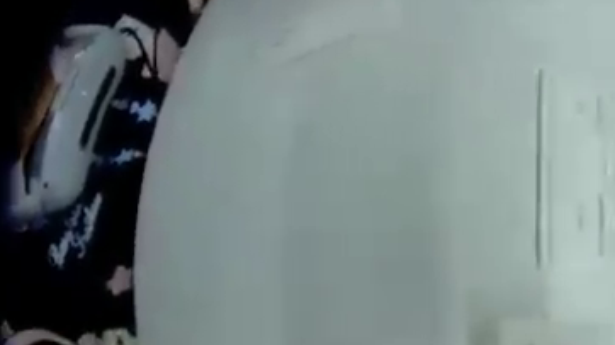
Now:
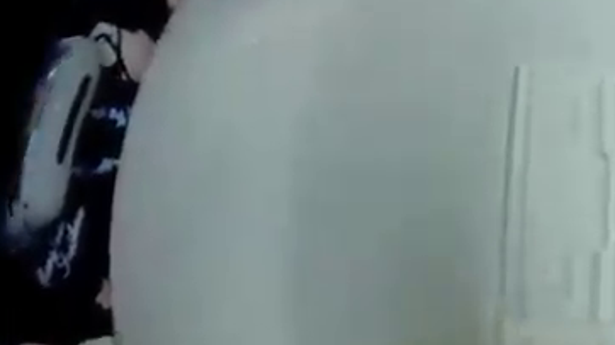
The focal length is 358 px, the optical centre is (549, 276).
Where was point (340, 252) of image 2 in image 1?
[398, 211]
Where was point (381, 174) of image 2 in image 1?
[432, 153]
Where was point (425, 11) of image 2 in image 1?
[458, 35]
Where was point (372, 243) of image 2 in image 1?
[426, 203]
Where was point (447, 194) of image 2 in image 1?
[485, 167]
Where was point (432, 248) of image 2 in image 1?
[474, 206]
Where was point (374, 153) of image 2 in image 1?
[426, 138]
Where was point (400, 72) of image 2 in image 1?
[443, 80]
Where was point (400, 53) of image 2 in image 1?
[441, 66]
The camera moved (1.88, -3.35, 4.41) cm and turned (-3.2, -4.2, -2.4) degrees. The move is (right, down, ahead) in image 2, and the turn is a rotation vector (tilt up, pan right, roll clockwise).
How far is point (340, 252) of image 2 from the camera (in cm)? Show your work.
In image 1: (398, 211)
Lens distortion: too large to triangulate
Depth ~ 11.6 cm
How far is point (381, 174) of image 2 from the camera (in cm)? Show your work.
In image 1: (432, 153)
Lens distortion: too large to triangulate
Depth ~ 11.5 cm
